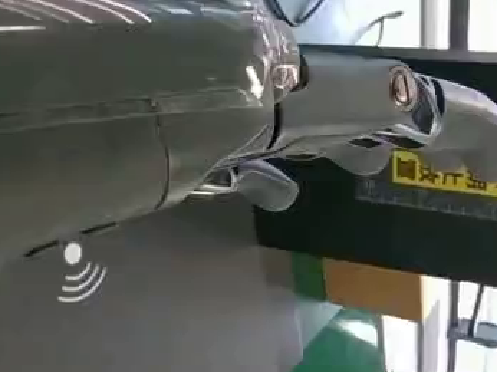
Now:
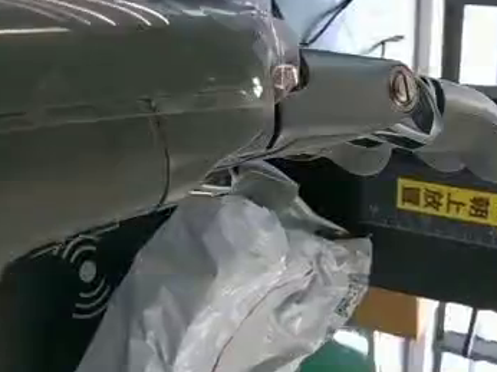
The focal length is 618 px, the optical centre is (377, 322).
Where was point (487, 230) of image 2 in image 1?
[486, 201]
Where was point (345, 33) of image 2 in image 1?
[341, 11]
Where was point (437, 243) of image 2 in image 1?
[436, 218]
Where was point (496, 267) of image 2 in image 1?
out of view
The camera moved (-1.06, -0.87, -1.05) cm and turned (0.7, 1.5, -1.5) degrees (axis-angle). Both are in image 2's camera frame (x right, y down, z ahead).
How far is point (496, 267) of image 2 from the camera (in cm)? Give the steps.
Same point in image 1: out of view, so can't triangulate
Depth ≈ 40.2 cm
